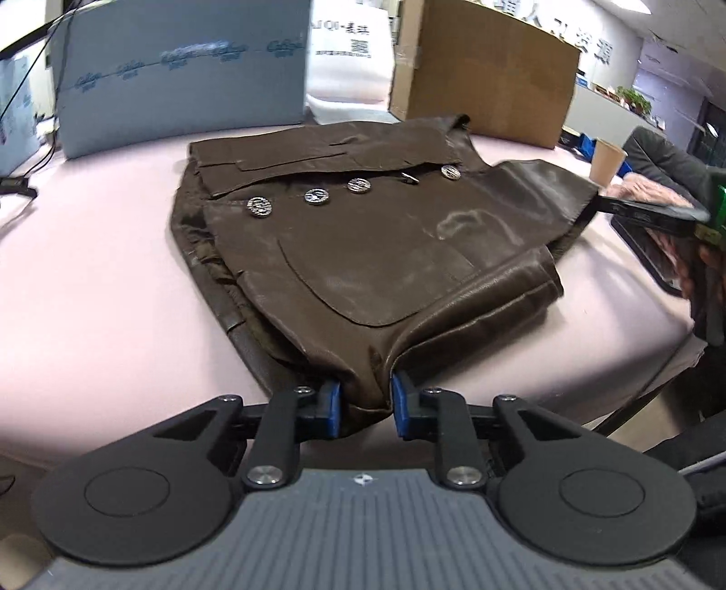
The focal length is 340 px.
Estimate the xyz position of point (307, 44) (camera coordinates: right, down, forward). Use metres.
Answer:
(-0.096, -0.413, 0.442)

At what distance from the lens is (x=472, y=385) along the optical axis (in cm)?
19.9

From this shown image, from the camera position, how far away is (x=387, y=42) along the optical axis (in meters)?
0.690

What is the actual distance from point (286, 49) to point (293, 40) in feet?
0.065

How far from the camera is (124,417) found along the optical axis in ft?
0.509

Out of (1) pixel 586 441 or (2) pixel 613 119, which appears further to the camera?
(2) pixel 613 119

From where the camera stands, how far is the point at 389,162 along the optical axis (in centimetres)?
36.7

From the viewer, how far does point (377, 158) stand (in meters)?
0.370

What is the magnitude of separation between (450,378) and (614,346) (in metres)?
0.177

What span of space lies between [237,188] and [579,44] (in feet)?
18.797

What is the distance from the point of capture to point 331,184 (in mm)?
323

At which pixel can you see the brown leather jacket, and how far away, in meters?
(363,236), 0.264 meters

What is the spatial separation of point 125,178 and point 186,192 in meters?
0.164

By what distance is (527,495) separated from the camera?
0.051 m

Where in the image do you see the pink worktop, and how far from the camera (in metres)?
(114, 282), 0.231 metres

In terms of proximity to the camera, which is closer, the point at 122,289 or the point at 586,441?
the point at 586,441

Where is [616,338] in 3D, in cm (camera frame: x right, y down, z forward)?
(23.2, 4.0, 24.9)

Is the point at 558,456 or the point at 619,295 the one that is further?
the point at 619,295

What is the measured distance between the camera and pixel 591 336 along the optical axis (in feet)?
0.812
